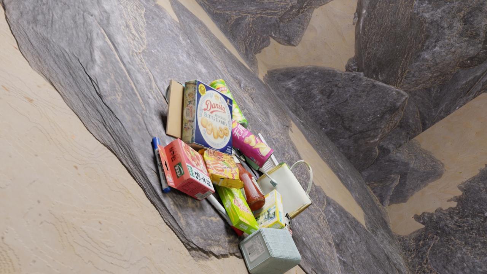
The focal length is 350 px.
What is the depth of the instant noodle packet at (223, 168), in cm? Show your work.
Edges: (198, 151), (243, 187)
Real size parallel to the image plane ≈ 14.6 cm
Size in pixels = √((243 - 198)² + (187 - 151)²) = 58 px
Distance from the camera = focal length · real size / size in pixels = 350 · 14.6 / 58 = 88.1 cm
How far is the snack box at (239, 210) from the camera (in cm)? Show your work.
Edges: (227, 187), (250, 234)
Real size parallel to the image plane ≈ 13.0 cm
Size in pixels = √((250 - 227)² + (234 - 187)²) = 52 px
Distance from the camera = focal length · real size / size in pixels = 350 · 13.0 / 52 = 87.5 cm
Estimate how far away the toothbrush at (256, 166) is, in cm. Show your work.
Edges: (232, 148), (277, 183)
Real size parallel to the image plane ≈ 18.5 cm
Size in pixels = √((277 - 232)² + (183 - 148)²) = 57 px
Distance from the camera = focal length · real size / size in pixels = 350 · 18.5 / 57 = 113.6 cm
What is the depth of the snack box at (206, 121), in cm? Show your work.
Edges: (197, 79), (197, 149)
Real size parallel to the image plane ≈ 19.8 cm
Size in pixels = 149 - 79 = 70 px
Distance from the camera = focal length · real size / size in pixels = 350 · 19.8 / 70 = 99.0 cm
